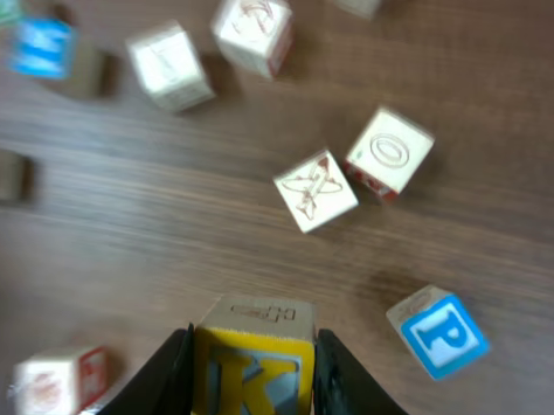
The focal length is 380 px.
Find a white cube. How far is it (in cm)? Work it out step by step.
Location: (313, 187)
Edge pixels: (300, 164), (331, 218)
Span in pixels = √((331 - 300)² + (218 - 164)²) = 62 px
Physical span ≈ 3.0 cm
Depth = focal length × physical span / span in pixels = 380 × 3.0 / 62 = 18.4 cm
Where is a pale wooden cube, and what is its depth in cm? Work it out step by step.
Location: (173, 81)
Edge pixels: (139, 81), (198, 56)
Span in pixels = √((198 - 139)² + (81 - 56)²) = 64 px
Physical span ≈ 3.4 cm
Depth = focal length × physical span / span in pixels = 380 × 3.4 / 64 = 20.2 cm
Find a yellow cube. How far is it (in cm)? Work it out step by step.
Location: (254, 357)
Edge pixels: (195, 357), (313, 362)
Span in pixels = √((313 - 195)² + (362 - 357)²) = 118 px
Physical span ≈ 2.7 cm
Depth = focal length × physical span / span in pixels = 380 × 2.7 / 118 = 8.7 cm
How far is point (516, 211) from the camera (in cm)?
19.9
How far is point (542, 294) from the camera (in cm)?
19.5
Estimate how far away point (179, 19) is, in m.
0.231
